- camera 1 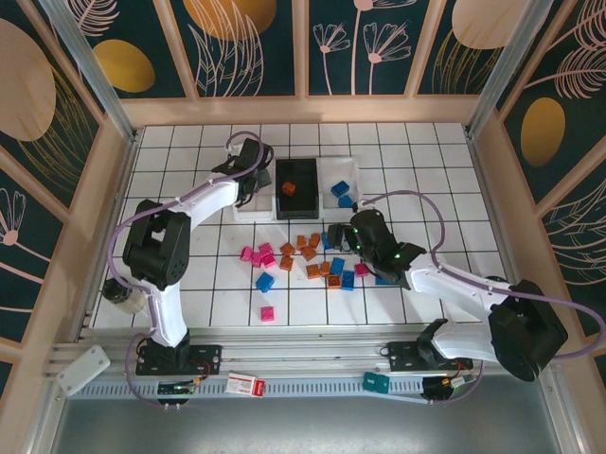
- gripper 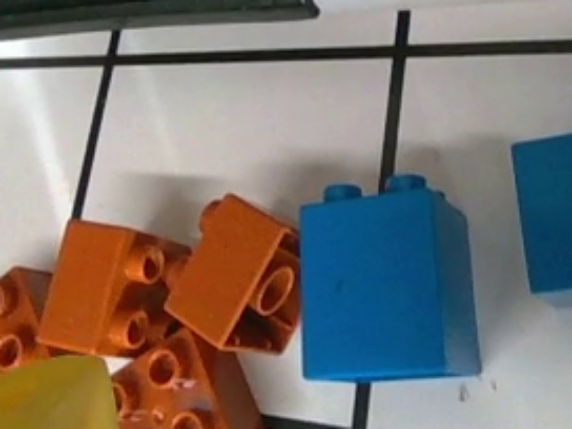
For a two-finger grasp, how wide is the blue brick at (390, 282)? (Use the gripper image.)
Something like 40 millimeters.
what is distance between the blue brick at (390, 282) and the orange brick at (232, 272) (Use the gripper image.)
Around 39 millimeters.
